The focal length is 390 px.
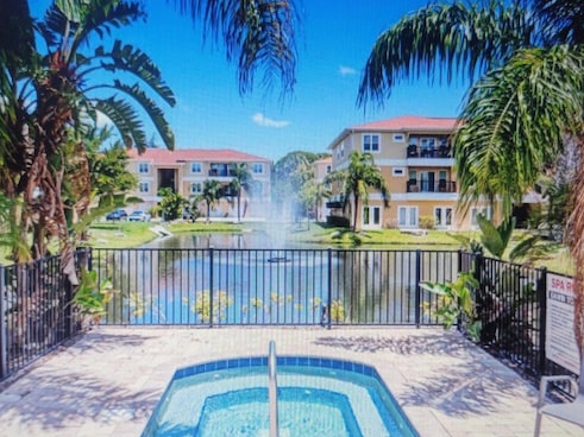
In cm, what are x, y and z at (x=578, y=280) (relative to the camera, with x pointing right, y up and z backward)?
(175, -38, -251)

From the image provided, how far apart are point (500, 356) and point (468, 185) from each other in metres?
1.67

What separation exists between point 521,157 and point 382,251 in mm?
1757

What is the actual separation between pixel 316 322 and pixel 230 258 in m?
1.12

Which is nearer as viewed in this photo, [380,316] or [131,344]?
[131,344]

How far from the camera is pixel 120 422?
7.52 feet

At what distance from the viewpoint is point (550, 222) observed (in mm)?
3103

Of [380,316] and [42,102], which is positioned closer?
[42,102]

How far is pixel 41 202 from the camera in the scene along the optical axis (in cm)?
313

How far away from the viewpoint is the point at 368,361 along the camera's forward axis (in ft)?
10.5

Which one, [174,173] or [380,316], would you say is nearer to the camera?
[174,173]

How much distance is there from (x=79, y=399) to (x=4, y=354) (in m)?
0.72

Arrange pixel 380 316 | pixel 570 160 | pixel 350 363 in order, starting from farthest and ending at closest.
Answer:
pixel 380 316
pixel 350 363
pixel 570 160

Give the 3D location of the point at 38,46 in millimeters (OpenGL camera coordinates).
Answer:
(-1949, 1321, -2802)

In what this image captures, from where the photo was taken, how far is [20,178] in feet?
9.90

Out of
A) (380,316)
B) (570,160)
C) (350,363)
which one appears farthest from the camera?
(380,316)

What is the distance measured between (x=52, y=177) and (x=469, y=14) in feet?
11.8

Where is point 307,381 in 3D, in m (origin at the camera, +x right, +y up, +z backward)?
(0.11, -1.26, -3.04)

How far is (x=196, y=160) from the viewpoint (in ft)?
10.5

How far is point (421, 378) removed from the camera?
2.96 m

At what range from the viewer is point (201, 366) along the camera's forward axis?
3.06 meters

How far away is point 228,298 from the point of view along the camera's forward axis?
158 inches

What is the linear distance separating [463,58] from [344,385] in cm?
277
